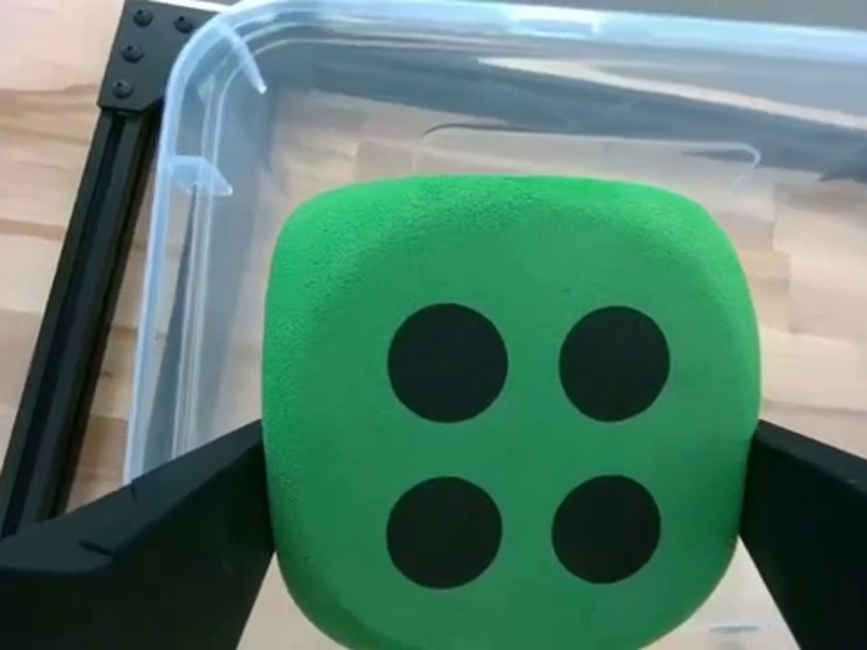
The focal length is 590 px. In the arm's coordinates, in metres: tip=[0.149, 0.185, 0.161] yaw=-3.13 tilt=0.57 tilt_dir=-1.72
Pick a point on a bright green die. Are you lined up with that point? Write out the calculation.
Bright green die: pixel (508, 463)
Where the gripper would land: (509, 431)
Error right in the picture ≈ -0.005 m
Error up in the picture ≈ -0.006 m
Picture right, in the arm's axes = (cos(yaw), sin(yaw)) = (cos(-3.13), sin(-3.13)) = (-1.000, -0.012)
Picture up, in the arm's axes = (-sin(yaw), cos(yaw)) = (0.012, -1.000)
Move = error right × picture right + error up × picture up = -0.005 × (-1.000, -0.012) + (-0.006) × (0.012, -1.000) = (0.005, 0.006) m
Target = tip + move = (0.149, 0.185) + (0.005, 0.006) = (0.154, 0.191) m
Distance to move = √(0.005² + 0.006²) = 0.008 m
Lined up (within 0.02 m)? 0.008 < 0.02, so yes
